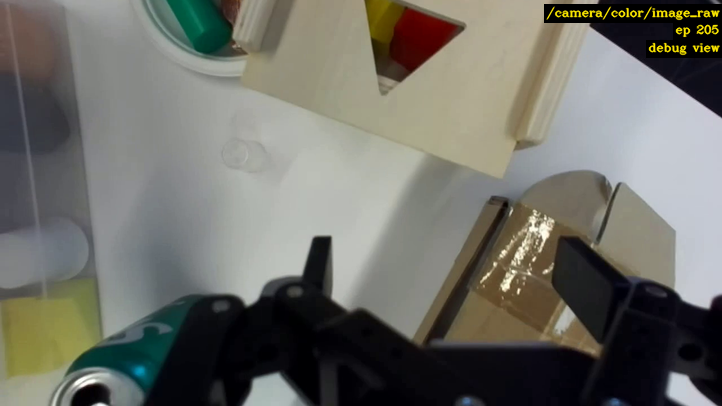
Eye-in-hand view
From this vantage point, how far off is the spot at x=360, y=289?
32.1 centimeters
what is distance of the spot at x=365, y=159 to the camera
31.5 centimeters
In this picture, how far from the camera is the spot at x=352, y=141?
31.5 centimeters
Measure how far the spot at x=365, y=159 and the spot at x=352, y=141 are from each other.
1.7 centimeters
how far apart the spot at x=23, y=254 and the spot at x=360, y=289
23.1 centimeters
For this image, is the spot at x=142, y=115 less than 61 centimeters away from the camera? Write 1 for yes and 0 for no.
1
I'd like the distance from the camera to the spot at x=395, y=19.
29.8 centimeters
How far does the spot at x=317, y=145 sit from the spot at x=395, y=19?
10.7 centimeters
